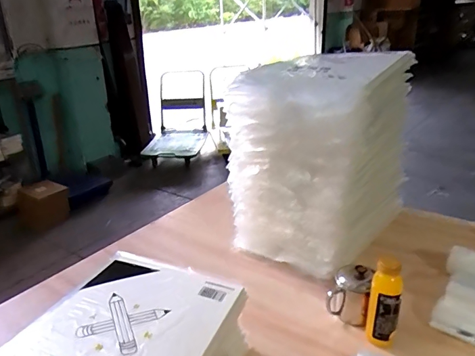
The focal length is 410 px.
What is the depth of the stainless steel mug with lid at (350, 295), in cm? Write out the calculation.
Edges: (359, 264), (348, 324)
Actual size ≈ 12.8 cm
Size in the image = sqrt((359 - 348)^2 + (324 - 264)^2) = 61 px
Depth = focal length * actual size / size in the image = 410 * 12.8 / 61 = 86.0 cm
